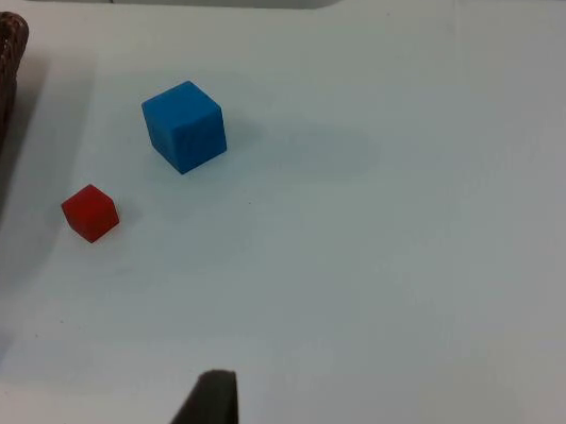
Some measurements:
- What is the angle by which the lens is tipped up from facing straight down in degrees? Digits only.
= 42
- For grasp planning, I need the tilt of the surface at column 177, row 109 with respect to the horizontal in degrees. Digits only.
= 0
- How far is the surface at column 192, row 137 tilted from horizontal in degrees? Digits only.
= 89
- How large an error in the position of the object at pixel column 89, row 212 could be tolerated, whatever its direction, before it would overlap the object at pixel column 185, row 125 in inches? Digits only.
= 2.6
